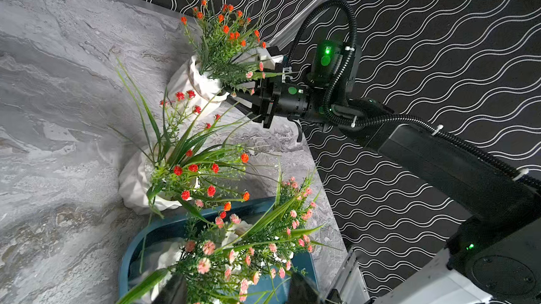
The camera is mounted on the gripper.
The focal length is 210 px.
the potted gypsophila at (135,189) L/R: left
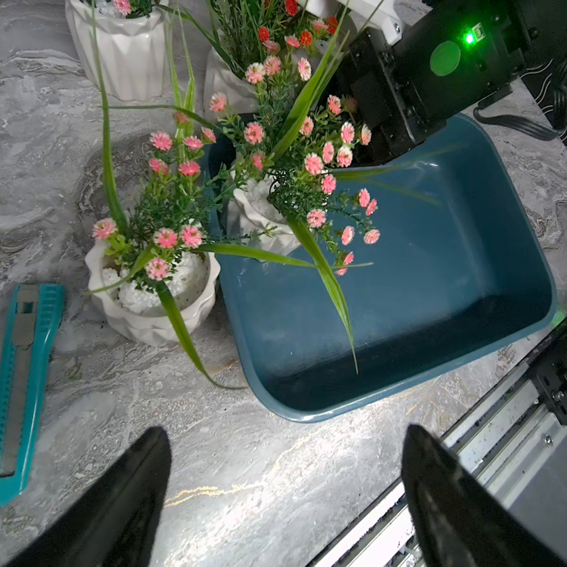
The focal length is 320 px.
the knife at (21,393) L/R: left
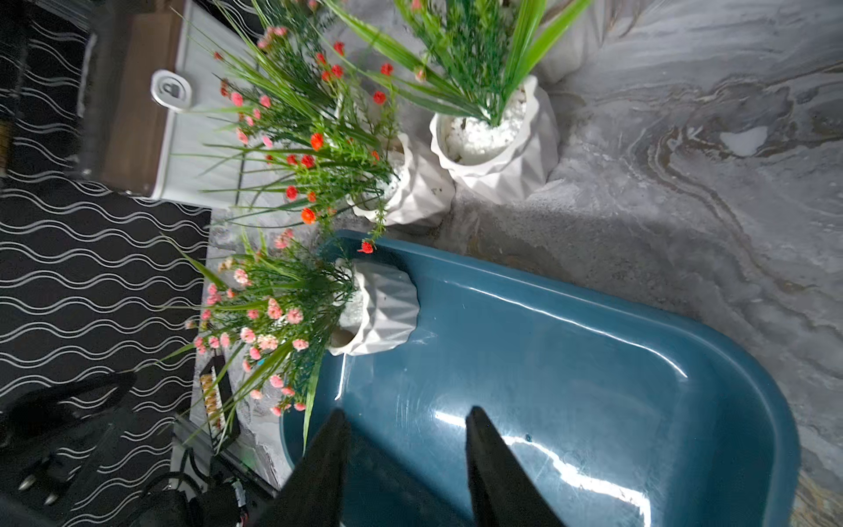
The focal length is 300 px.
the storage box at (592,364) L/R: right
